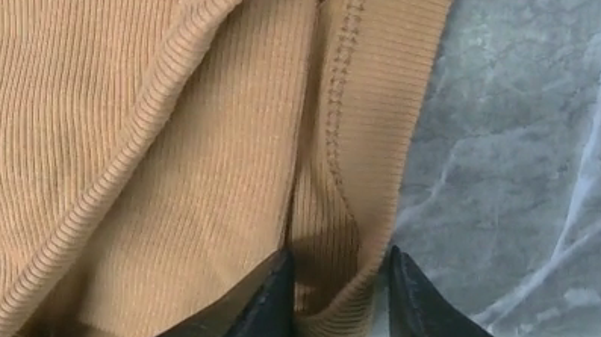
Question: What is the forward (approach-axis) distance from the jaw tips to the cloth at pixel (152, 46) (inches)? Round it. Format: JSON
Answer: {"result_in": 1}

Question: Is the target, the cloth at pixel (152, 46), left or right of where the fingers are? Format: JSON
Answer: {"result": "left"}

